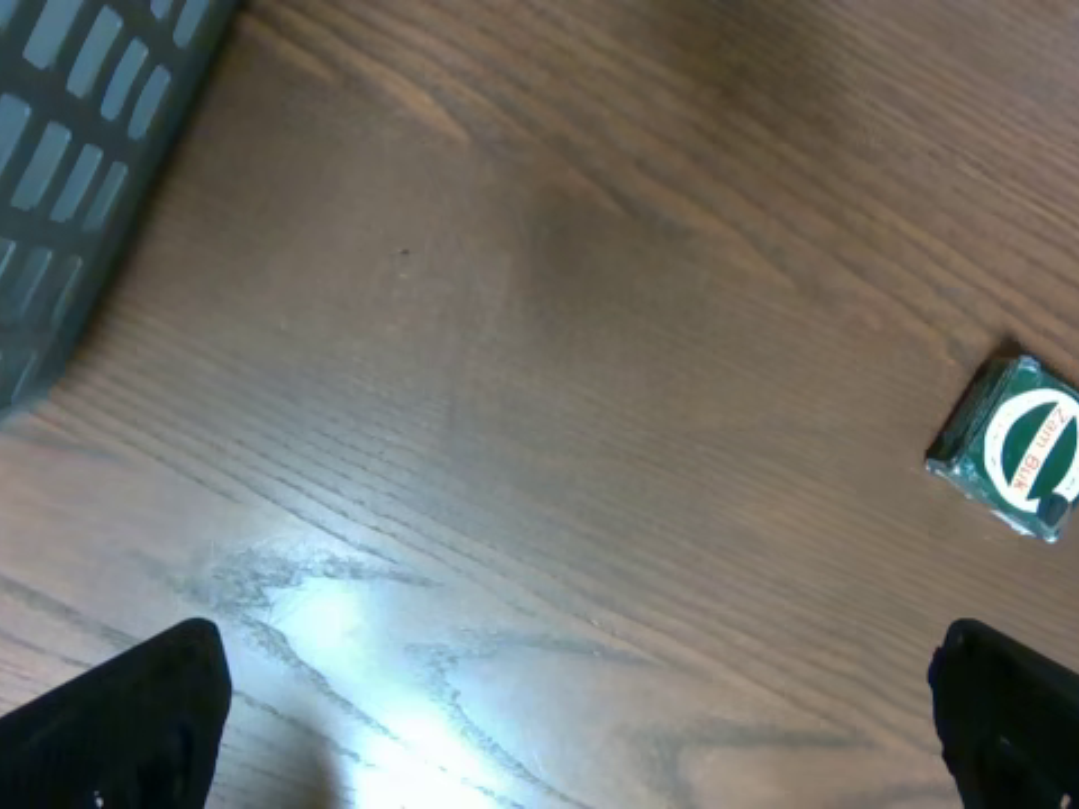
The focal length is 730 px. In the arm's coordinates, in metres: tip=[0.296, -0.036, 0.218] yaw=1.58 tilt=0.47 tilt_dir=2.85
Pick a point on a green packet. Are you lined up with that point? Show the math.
Green packet: at (1026, 441)
Going straight down, the gripper lands at: (494, 477)
Offset right in the picture ≈ 0.236 m
Offset up in the picture ≈ 0.017 m
Picture right, in the arm's axes = (cos(yaw), sin(yaw)) = (cos(1.58), sin(1.58)) = (-0.009, 1.000)
Picture up, in the arm's axes = (-sin(yaw), cos(yaw)) = (-1.000, -0.009)
Move = offset right × picture right + offset up × picture up = 0.236 × (-0.009, 1.000) + 0.017 × (-1.000, -0.009) = (-0.019, 0.236) m
Goal = tip + move = (0.296, -0.036) + (-0.019, 0.236) = (0.277, 0.200) m
Distance to move = √((-0.019)² + 0.236²) = 0.237 m
Lined up (within 0.02 m)? 0.237 ≥ 0.02, so no
